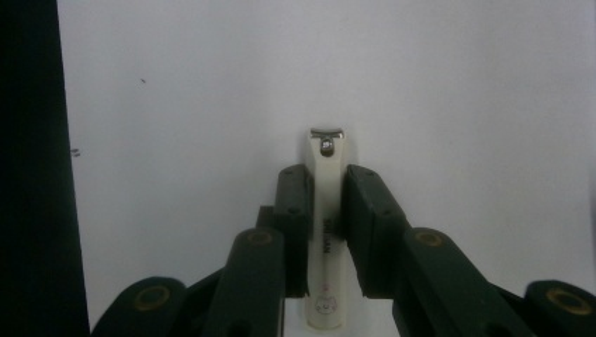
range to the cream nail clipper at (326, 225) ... 0.09 m
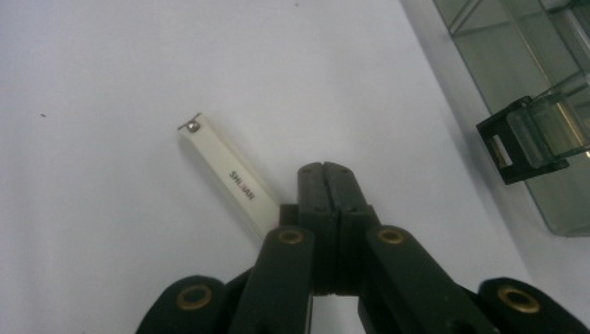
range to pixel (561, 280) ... 0.11 m
